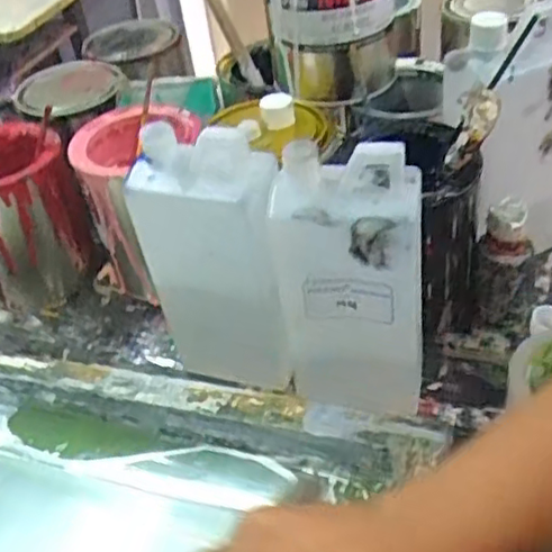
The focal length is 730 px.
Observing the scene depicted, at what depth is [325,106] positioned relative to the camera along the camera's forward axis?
61.2cm

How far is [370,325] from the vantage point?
49.9cm

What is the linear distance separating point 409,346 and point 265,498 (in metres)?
0.142

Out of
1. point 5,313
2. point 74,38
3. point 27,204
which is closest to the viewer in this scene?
point 27,204

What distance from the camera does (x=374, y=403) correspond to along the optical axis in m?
0.547

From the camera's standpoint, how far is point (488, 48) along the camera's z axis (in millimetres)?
520

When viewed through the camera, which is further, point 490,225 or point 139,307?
point 139,307

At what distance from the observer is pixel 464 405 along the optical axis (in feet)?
1.817

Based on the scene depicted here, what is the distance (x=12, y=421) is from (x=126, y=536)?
0.503 feet

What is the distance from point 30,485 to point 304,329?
22.7cm

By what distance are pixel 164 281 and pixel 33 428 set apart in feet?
0.527

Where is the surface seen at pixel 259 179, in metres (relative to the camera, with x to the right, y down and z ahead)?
(-0.011, -0.064, 0.484)

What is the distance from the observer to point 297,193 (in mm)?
449

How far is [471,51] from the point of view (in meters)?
0.528

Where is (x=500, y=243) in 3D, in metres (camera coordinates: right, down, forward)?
(0.171, -0.025, 0.548)

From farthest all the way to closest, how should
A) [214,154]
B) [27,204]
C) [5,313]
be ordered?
[5,313], [27,204], [214,154]

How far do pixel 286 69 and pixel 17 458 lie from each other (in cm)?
37.0

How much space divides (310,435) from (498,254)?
0.664 ft

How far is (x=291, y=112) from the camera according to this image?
582mm

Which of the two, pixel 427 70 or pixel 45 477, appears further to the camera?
pixel 427 70

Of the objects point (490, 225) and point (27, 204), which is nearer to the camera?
point (490, 225)

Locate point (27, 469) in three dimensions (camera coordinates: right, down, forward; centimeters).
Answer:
(-18.1, 14.1, 55.1)

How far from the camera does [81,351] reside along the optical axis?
2.149 ft
